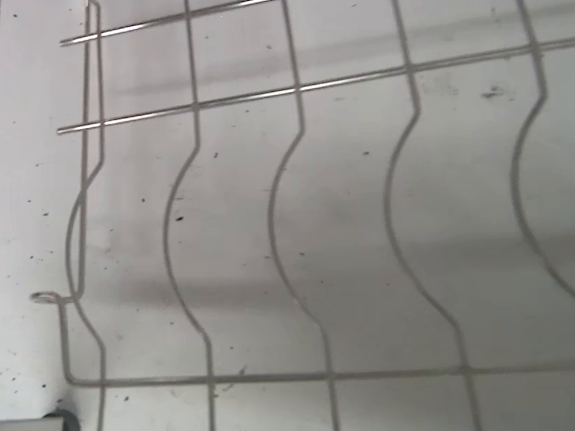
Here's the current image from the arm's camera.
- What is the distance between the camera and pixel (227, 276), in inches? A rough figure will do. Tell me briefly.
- Pixel (227, 276) sits about 8 inches away.
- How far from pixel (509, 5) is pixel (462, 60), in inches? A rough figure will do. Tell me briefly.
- approx 1 inch
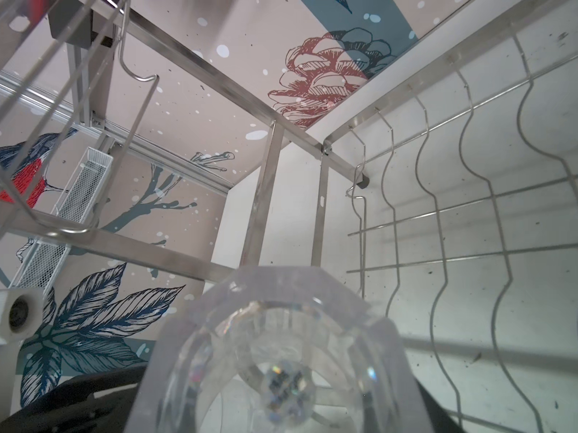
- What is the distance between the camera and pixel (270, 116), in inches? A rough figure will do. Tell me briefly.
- Pixel (270, 116) sits about 10 inches away.
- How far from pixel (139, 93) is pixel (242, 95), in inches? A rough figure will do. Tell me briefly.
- approx 18 inches
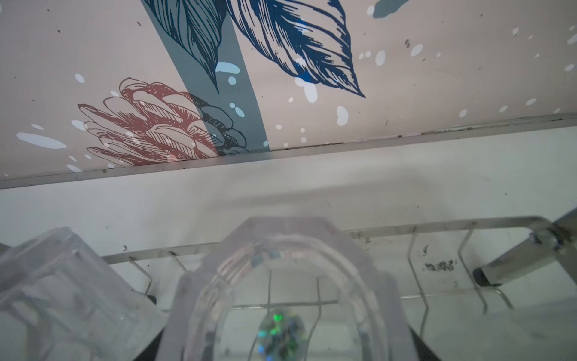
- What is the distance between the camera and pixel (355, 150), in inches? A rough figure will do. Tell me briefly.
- Pixel (355, 150) sits about 11 inches away.
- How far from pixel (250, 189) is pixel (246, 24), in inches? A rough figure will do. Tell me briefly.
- approx 7 inches
